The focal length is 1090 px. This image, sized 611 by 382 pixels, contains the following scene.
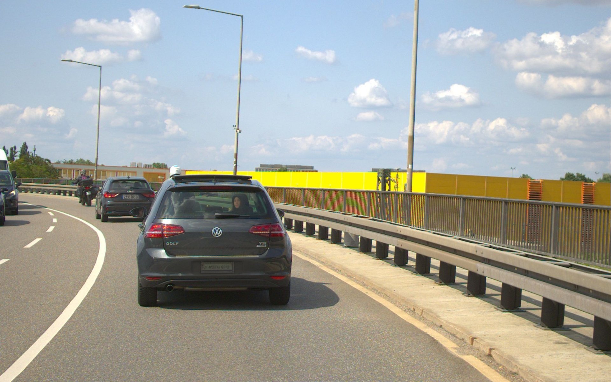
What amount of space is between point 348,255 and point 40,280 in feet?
18.2

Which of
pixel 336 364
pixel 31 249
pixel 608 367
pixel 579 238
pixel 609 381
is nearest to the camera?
pixel 609 381

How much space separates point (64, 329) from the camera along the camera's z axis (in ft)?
34.0

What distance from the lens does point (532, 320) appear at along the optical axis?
10607mm

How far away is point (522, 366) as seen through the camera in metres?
8.25

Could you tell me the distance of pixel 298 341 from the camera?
9.85 m

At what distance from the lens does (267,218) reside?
443 inches

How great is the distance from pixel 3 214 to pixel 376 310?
21.0 metres

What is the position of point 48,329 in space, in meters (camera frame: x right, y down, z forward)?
(-2.43, 1.35, 10.40)

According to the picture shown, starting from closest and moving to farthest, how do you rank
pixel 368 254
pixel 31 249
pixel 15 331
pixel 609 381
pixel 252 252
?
pixel 609 381 → pixel 15 331 → pixel 252 252 → pixel 368 254 → pixel 31 249

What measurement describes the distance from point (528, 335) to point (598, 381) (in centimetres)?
208

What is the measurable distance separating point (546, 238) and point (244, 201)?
865 cm

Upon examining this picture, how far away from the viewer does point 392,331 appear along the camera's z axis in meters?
10.5

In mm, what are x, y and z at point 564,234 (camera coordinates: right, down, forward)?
(4207, 760, 17592)

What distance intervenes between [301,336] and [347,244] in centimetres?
1097

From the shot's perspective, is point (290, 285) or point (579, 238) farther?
point (579, 238)

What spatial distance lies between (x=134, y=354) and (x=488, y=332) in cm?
323

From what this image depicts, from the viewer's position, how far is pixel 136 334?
33.3ft

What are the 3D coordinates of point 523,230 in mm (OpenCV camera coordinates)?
(3945, 782, 19608)

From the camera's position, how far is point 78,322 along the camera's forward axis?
10.8m

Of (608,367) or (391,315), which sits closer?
(608,367)

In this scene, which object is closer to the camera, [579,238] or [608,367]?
[608,367]

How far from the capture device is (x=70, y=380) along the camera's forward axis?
796cm
